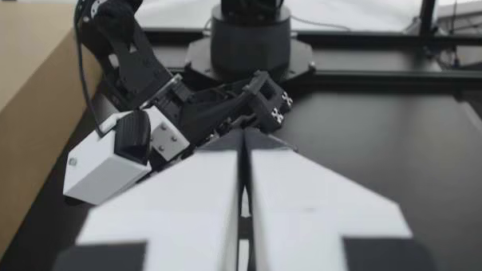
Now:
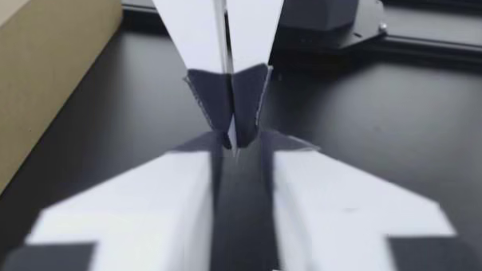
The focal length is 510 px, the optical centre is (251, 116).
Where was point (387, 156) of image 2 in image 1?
[322, 158]
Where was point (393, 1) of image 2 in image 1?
[319, 44]
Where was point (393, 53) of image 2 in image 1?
[322, 83]
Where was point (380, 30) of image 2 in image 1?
[309, 67]
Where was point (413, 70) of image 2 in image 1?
[339, 95]
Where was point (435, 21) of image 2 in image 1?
[354, 56]
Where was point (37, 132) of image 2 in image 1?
[48, 170]
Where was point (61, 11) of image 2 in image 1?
[58, 75]
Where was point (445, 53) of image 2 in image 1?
[363, 79]
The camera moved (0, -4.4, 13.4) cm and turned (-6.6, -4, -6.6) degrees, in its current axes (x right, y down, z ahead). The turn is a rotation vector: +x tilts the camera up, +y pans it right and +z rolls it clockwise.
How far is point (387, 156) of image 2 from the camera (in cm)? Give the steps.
Same point in image 1: (322, 158)
Lens distortion: small
Without the rotation = (322, 158) rotated by (6.6, 4, 6.6) degrees = (356, 109)
Shift in y = 109 − 156 = -47 px
Pixels from centre = 109 − 116 = -7 px
Depth = (focal length × move down − pixels from centre × move ahead) / shift = (510 × (-4.4) − (-7) × 13.4) / (-47) = (-2244 − (-93.8)) / (-47) = -2150.2 / (-47) = 45.7 cm
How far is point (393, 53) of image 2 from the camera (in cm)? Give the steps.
Same point in image 1: (322, 83)
Lens distortion: small
Without the rotation = (322, 83) rotated by (6.6, 4, 6.6) degrees = (367, 33)
Shift in x = 367 − 393 = -26 px
Pixels from centre = 367 − 251 = 116 px
Depth = (focal length × move right − pixels from centre × move ahead) / shift = (510 × 0 − 116 × 13.4) / (-26) = (0 − 1554.4) / (-26) = -1554.4 / (-26) = 59.8 cm
